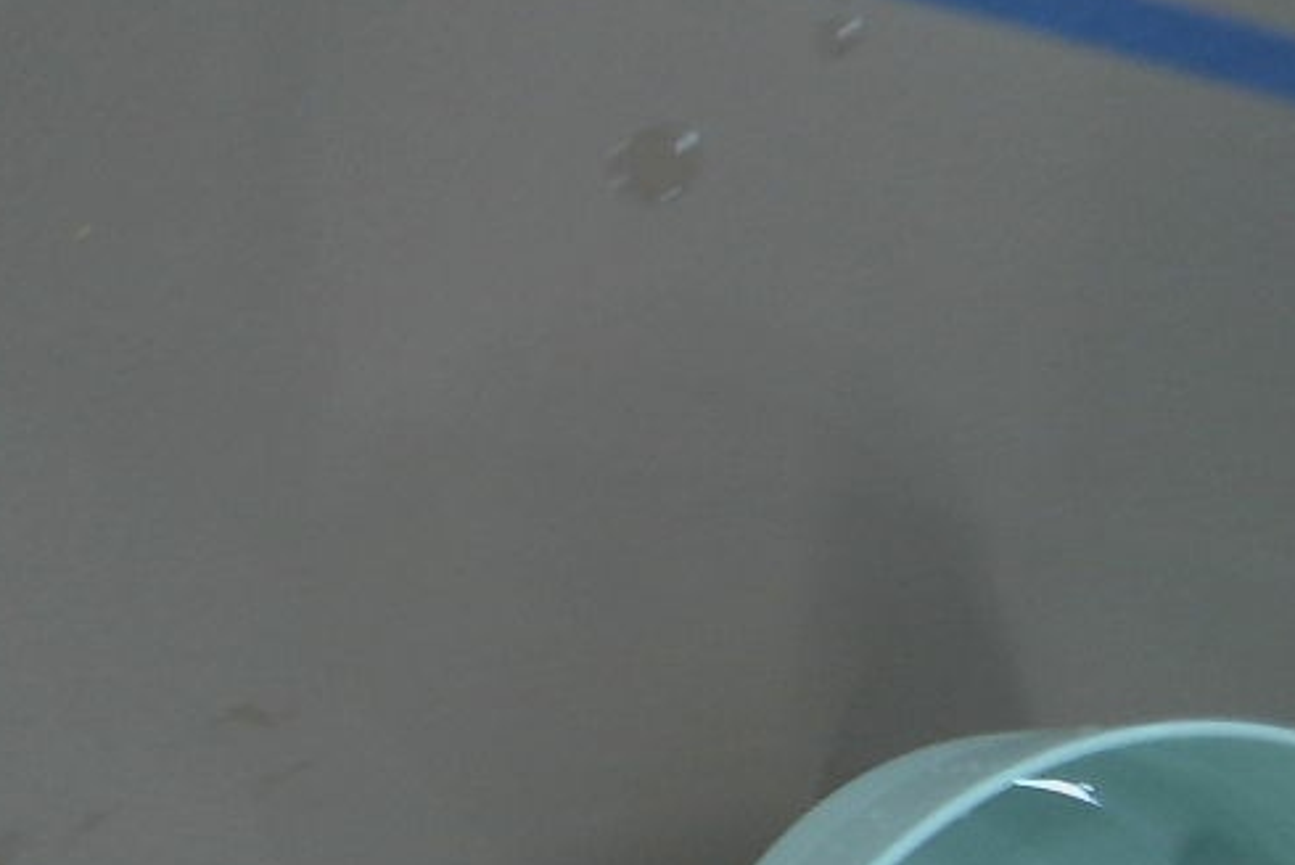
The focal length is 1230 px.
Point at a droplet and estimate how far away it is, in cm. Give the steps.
Pixel: (654, 162)
Endpoints: (609, 164), (699, 164)
Size in the image = 699 - 609 = 90 px
Real size ~ 1.4 cm
Depth = focal length * real size / size in the image = 1230 * 1.4 / 90 = 19.1 cm
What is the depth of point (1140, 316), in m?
0.214
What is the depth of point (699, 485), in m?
0.205
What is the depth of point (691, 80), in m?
0.193
